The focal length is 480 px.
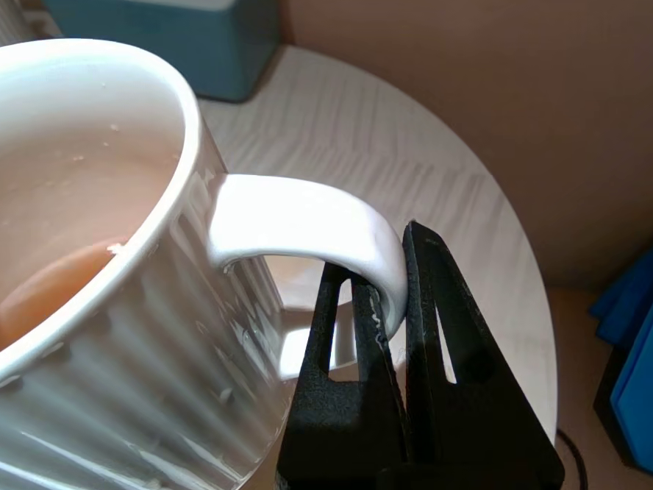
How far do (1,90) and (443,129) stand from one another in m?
0.346

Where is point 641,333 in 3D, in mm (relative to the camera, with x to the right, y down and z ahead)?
(326, 92, 465)

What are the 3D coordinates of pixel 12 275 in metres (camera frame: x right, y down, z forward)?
(-0.089, 0.009, 0.139)

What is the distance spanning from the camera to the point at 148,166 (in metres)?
0.131

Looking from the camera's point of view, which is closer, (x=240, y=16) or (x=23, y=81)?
(x=23, y=81)

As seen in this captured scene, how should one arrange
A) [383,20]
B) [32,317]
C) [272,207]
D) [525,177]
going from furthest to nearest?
[525,177] > [383,20] > [32,317] > [272,207]

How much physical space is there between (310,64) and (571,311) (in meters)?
0.478

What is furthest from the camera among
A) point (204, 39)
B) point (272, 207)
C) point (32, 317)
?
point (204, 39)

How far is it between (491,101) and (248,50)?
0.248 meters

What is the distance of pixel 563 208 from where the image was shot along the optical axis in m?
0.586

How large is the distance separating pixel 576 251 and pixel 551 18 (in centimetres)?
36.3

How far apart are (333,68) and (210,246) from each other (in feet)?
1.334

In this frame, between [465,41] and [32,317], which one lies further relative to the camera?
[465,41]

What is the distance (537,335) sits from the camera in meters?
0.288

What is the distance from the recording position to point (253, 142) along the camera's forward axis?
402mm

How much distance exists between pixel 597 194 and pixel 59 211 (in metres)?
0.577

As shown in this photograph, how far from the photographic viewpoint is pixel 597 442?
525 millimetres

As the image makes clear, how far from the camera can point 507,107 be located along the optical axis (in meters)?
0.483

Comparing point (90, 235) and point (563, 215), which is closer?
point (90, 235)

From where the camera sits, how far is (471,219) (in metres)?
0.345

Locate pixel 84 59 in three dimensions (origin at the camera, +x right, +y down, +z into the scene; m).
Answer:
(-0.053, -0.040, 0.106)

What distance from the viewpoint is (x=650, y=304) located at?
0.513m

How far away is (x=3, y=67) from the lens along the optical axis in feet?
0.351
